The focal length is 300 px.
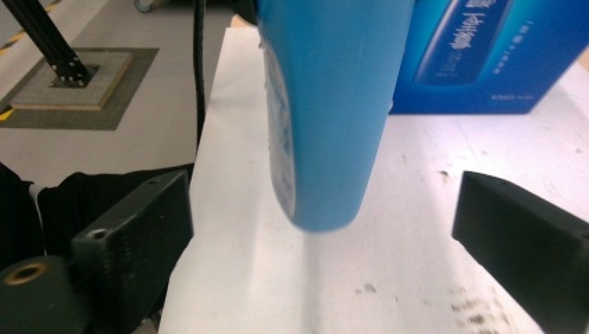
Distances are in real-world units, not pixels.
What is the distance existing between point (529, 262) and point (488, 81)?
12.14 inches

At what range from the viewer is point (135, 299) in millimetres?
67

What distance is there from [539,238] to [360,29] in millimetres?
71

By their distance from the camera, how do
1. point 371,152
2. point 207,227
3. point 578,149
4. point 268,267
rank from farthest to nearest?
point 578,149, point 207,227, point 268,267, point 371,152

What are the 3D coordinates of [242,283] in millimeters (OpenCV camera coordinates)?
(-42, 94, 243)

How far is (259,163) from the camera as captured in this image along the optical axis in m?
0.316

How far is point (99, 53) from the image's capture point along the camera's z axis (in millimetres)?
1518

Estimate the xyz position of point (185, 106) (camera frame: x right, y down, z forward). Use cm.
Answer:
(-47.4, -26.2, 131.6)

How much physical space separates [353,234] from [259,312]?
10.1 cm

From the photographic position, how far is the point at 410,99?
0.337 meters

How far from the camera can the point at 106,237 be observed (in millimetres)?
59

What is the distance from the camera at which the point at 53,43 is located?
4.115 ft

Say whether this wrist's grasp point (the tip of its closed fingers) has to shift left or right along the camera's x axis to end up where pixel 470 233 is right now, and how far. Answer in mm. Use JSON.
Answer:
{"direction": "right", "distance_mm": 45}

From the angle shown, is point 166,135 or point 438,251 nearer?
point 438,251

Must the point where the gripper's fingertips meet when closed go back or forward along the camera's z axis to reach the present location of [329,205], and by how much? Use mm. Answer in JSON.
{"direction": "forward", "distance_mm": 44}

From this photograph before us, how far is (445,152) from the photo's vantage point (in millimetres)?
322

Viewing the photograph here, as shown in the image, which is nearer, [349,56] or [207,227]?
[349,56]

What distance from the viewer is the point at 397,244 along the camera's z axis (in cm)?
26.1

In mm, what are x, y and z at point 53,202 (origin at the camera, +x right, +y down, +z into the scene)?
(-298, 44, 371)

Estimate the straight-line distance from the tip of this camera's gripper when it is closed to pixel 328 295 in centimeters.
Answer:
15.7

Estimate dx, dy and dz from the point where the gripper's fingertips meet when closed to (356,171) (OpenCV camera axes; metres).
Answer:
(0.020, -0.004, 0.029)

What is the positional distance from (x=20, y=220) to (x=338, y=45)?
0.395 m

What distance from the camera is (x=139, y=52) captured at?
157.4 cm

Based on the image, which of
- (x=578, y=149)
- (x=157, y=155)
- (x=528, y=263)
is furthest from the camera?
(x=157, y=155)

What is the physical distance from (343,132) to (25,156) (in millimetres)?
1482

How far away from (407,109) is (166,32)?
1.738m

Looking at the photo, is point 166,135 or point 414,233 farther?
point 166,135
